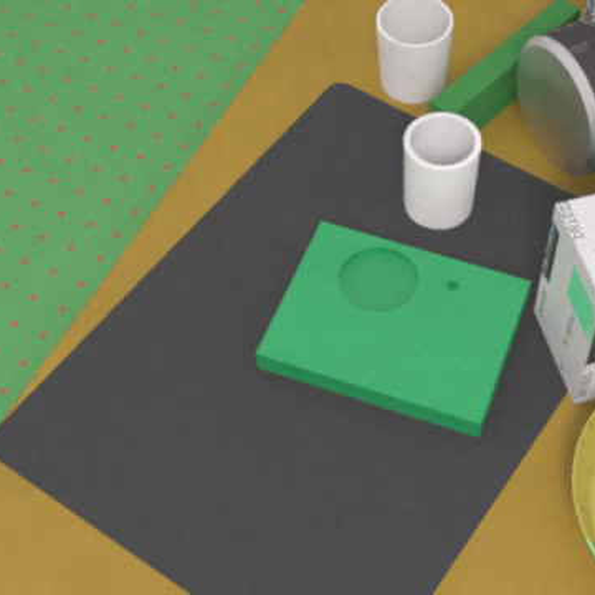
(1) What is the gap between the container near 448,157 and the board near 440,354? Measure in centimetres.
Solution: 3 centimeters
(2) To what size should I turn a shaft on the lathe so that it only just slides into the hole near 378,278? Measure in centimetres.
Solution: 4 centimeters
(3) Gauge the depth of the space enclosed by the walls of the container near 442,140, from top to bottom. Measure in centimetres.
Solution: 5 centimeters
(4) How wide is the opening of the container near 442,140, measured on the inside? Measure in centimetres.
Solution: 4 centimeters
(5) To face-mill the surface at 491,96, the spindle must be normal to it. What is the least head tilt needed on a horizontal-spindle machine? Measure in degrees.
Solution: 0 deg
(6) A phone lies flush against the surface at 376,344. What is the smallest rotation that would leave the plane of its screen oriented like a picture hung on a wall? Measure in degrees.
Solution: 90 deg
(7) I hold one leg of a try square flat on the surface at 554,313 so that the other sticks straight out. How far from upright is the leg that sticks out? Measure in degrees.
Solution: 90 deg
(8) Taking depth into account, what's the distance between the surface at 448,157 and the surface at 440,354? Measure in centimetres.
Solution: 13 centimeters
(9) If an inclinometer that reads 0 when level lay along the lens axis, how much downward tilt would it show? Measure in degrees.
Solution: 55 deg
